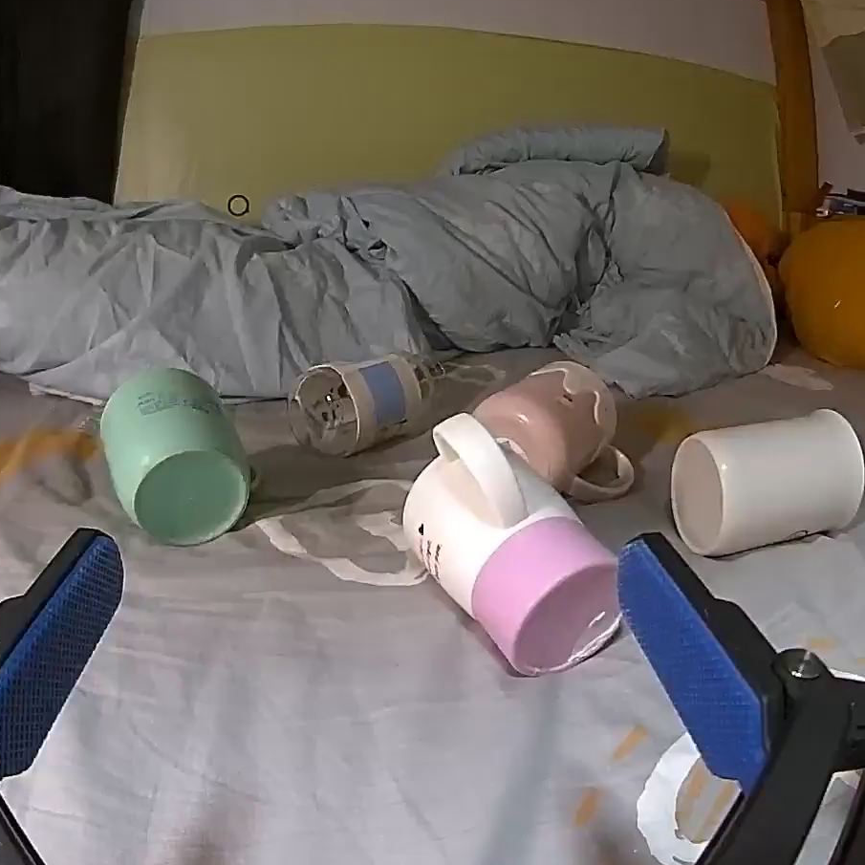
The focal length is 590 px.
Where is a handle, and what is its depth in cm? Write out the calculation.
Pixel: (461, 440)
Edges: (444, 420), (526, 515)
Size in the image = √((526 − 444)² + (515 − 420)²) = 125 px
Physical size ≈ 5.6 cm
Distance = focal length × physical size ÷ size in the image = 590 × 5.6 ÷ 125 = 26.4 cm
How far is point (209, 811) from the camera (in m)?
0.144
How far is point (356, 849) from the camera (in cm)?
13.3
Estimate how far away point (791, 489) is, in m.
0.263
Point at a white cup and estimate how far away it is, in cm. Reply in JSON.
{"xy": [747, 486], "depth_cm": 26.6}
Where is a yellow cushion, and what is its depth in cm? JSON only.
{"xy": [854, 297], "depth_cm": 63.4}
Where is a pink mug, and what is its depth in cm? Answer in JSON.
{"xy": [556, 418], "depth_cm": 36.1}
